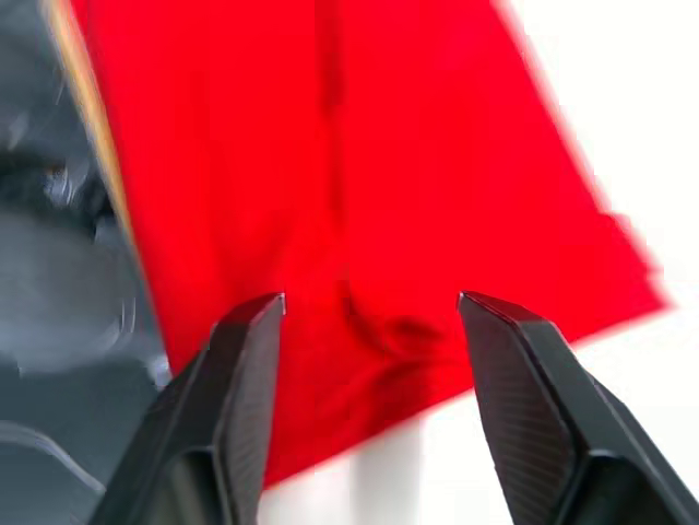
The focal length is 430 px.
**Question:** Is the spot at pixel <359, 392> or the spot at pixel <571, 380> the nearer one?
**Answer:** the spot at pixel <571, 380>

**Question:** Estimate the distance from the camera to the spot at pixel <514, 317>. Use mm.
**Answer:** around 76 mm

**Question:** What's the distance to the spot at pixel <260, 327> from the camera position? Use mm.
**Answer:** around 78 mm

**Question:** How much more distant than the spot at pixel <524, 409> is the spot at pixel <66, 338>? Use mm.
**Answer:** around 214 mm

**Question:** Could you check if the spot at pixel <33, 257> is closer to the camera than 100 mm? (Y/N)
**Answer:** N

